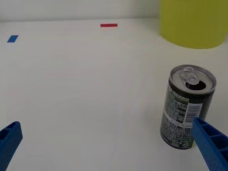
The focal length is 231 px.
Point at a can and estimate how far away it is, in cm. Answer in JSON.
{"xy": [186, 106], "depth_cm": 25.8}
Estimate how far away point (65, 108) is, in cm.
36.6
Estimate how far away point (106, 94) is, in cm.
39.3
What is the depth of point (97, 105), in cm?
37.1
